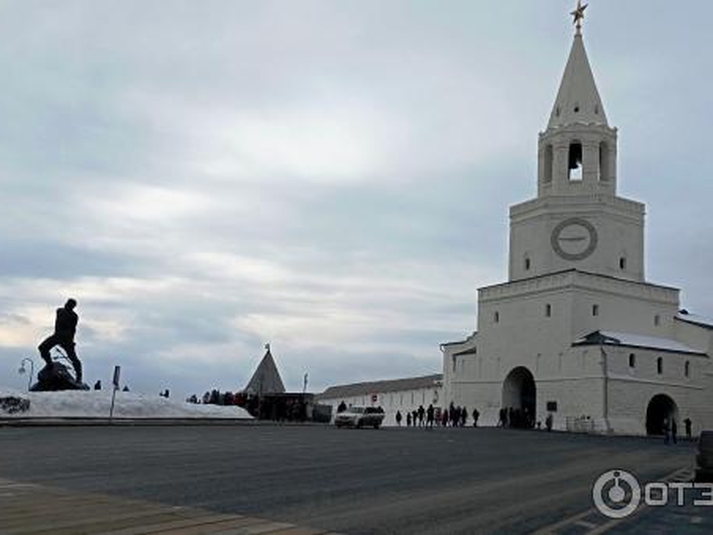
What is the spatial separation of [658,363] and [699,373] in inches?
165

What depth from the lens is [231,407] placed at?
43894mm

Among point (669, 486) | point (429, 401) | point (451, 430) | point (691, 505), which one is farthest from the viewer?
point (429, 401)

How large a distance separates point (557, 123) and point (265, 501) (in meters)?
54.5

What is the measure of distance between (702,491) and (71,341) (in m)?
28.9

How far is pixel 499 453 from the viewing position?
2606 cm

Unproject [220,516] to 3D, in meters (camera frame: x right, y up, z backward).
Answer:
(-1.74, -3.19, -10.59)

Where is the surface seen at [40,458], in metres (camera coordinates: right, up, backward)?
(-6.62, -4.00, -17.33)

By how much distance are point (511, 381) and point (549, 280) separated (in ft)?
26.5

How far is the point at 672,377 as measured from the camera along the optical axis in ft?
183

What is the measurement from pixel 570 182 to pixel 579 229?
3.89 m

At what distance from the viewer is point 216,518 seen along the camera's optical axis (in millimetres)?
10442

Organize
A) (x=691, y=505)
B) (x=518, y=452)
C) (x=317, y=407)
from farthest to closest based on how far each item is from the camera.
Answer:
(x=317, y=407), (x=518, y=452), (x=691, y=505)

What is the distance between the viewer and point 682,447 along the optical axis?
124 feet

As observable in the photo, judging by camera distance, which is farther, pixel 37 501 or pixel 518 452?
pixel 518 452

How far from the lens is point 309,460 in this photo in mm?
20045

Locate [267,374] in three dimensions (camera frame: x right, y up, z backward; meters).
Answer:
(-6.43, -7.74, -59.77)

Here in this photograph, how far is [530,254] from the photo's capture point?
6249 cm

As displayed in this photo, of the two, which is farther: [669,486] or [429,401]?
[429,401]

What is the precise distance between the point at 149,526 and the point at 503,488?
27.6ft

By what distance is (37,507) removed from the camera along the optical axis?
1044 centimetres

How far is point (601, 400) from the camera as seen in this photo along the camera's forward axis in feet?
170

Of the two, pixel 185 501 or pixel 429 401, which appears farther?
pixel 429 401
